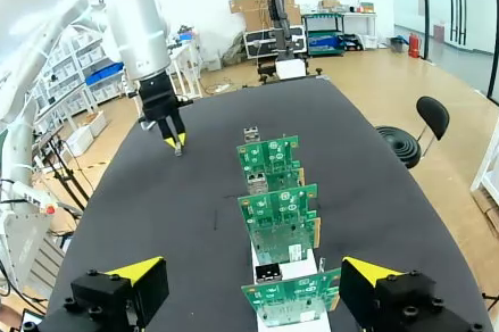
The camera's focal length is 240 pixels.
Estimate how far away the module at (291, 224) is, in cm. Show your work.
Real size: about 6.8 cm
Opposite edges: (249, 232), (320, 220)
Apparent size = sqrt((320 - 249)^2 + (232 - 220)^2) = 72 px
Distance from the camera = focal length * real size / apparent size = 240 * 6.8 / 72 = 22.7 cm
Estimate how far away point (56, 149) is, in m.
1.148
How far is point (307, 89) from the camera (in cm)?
69.6
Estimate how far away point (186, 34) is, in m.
2.332
